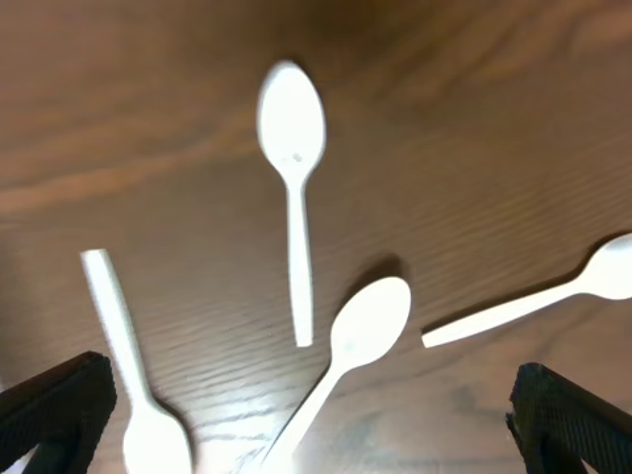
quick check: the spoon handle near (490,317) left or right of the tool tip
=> Right
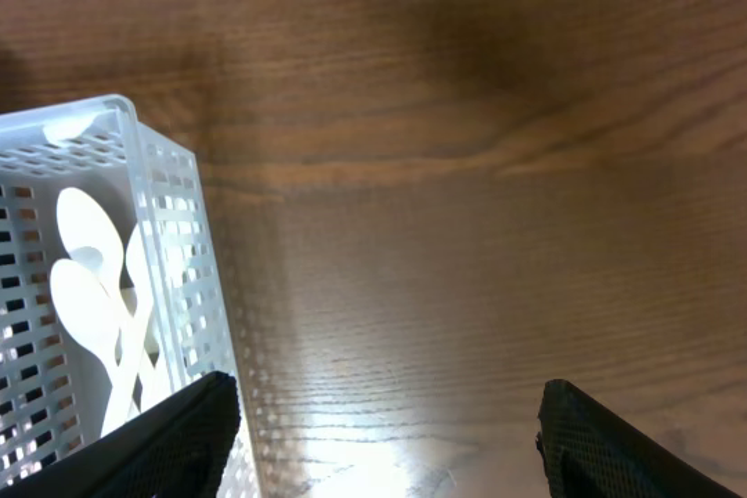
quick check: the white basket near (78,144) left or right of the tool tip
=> Left
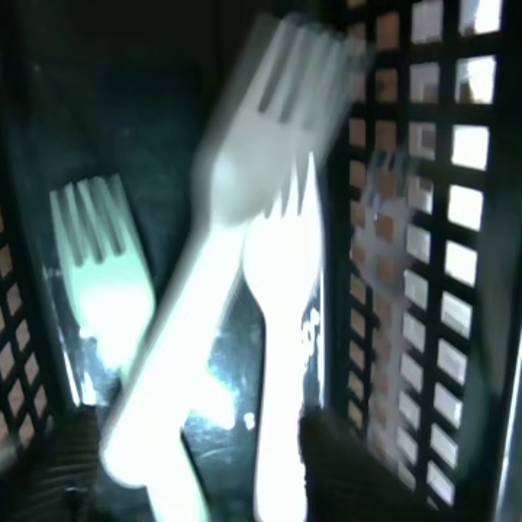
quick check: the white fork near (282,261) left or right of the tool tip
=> Right
